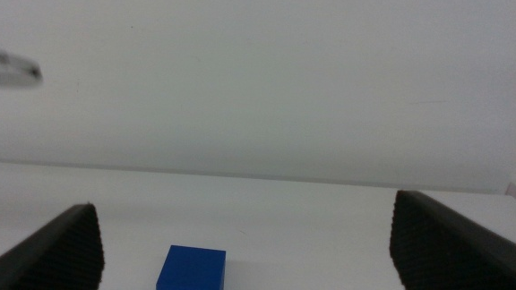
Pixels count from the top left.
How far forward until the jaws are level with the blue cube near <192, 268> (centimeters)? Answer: 20.4
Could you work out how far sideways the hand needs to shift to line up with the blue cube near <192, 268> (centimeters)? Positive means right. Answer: -4.3
